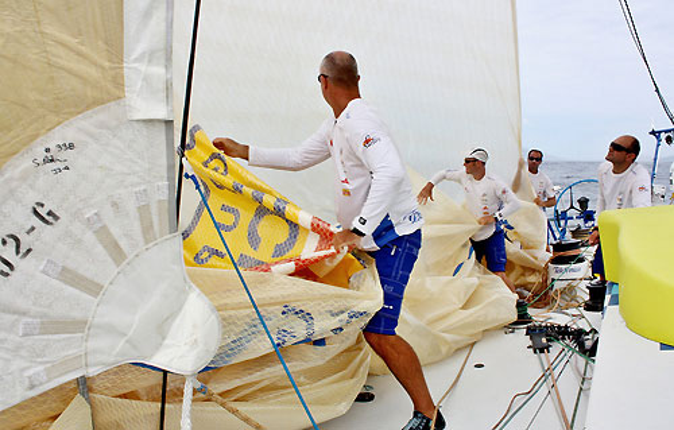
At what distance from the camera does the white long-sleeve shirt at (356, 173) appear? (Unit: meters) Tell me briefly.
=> The camera is 4.97 metres from the white long-sleeve shirt at (356, 173).
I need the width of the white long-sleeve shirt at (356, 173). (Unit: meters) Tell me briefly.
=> 0.44 metres, roughly.
